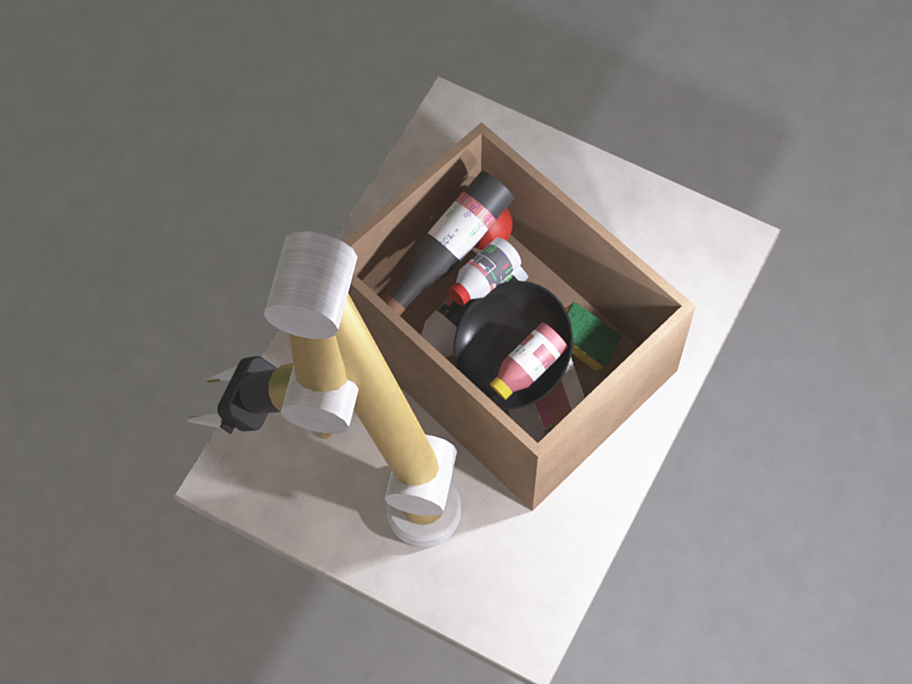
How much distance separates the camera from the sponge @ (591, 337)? 2.38 metres
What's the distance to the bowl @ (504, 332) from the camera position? 2.33 metres
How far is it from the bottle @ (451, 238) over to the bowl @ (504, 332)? 0.15 metres
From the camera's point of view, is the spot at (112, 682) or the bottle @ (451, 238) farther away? the spot at (112, 682)
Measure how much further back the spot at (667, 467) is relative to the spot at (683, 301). 1.04 metres
